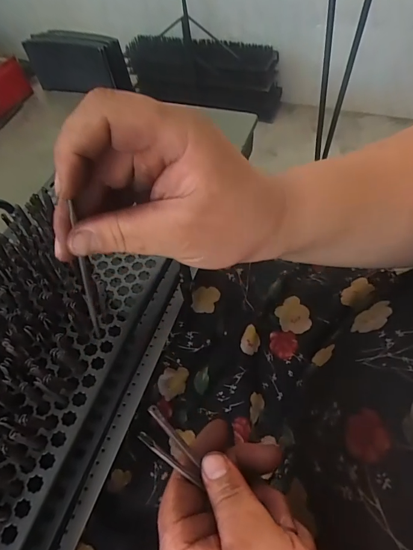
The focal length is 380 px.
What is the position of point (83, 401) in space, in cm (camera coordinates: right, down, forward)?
(-7.5, 7.7, 22.8)

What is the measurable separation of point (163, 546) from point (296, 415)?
6.19 inches

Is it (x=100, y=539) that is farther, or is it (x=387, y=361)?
(x=100, y=539)

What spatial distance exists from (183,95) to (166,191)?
150.5cm

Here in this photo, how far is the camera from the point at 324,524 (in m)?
0.219

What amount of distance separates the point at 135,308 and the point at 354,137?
1410 mm

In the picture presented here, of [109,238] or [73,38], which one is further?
[73,38]

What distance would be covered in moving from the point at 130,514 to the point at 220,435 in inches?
5.95

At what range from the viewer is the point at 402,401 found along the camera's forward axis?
0.744ft

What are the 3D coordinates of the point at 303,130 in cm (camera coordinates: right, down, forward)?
(36.0, -54.0, 139.9)

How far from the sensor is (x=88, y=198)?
18.4 cm

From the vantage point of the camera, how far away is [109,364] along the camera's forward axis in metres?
0.242

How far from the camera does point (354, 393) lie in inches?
9.95

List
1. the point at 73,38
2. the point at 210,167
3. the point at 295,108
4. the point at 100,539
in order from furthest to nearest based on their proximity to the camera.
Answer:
the point at 295,108
the point at 73,38
the point at 100,539
the point at 210,167

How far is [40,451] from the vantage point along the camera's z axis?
213 mm

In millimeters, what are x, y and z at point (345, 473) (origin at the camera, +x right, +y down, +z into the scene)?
(83, 119, 225)

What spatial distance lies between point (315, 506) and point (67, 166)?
0.238 metres

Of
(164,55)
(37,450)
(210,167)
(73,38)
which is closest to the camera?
(210,167)

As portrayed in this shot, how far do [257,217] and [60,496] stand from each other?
20.6cm

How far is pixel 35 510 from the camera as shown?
0.197 meters

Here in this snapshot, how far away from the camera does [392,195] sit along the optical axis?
9.78 inches

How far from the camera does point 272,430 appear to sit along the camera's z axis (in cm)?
32.1

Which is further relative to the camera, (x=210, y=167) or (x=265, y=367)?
(x=265, y=367)
